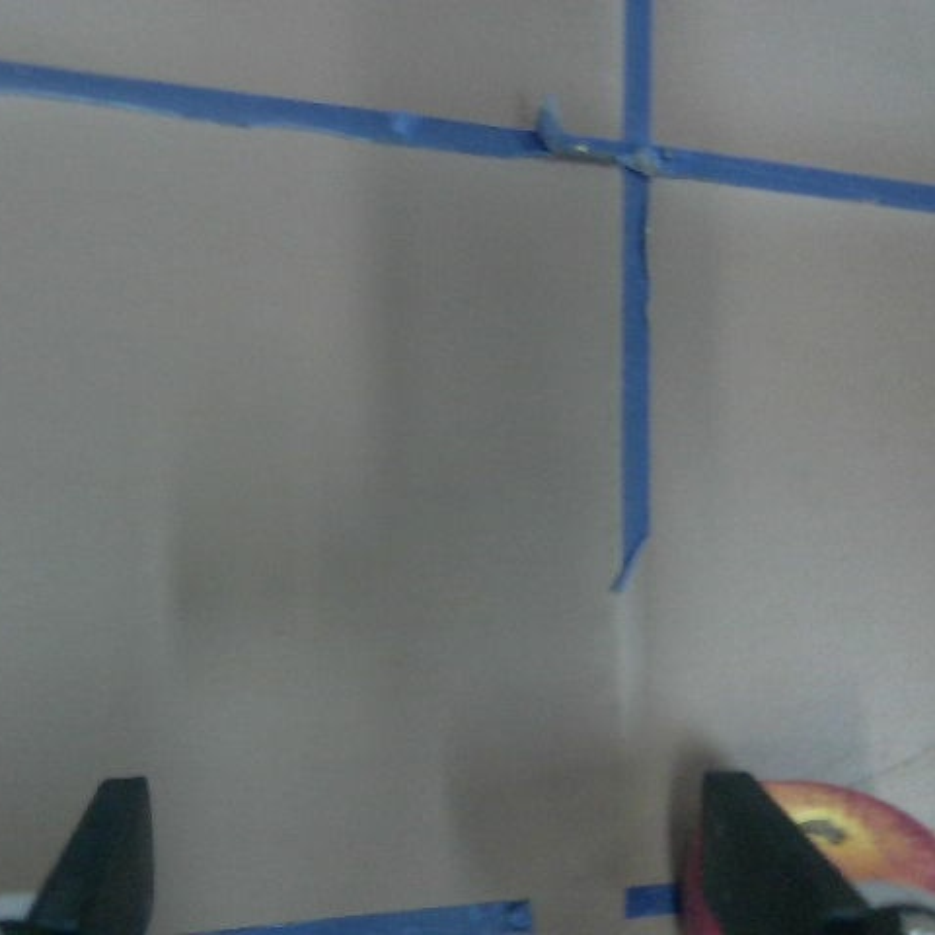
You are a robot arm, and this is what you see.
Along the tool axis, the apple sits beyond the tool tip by 12 centimetres.
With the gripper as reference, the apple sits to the right.
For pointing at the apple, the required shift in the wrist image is down.
